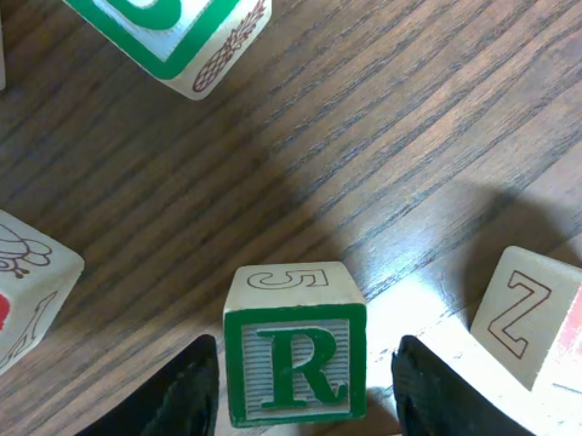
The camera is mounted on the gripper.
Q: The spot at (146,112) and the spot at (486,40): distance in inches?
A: about 3.5 in
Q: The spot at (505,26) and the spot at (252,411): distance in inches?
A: about 4.4 in
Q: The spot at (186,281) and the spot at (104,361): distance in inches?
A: about 1.3 in
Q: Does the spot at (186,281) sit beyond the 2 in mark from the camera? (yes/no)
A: yes
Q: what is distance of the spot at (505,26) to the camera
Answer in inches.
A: about 3.9 in
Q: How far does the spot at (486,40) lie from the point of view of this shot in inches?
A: about 4.0 in
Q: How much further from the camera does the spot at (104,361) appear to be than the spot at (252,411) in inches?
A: about 1.1 in
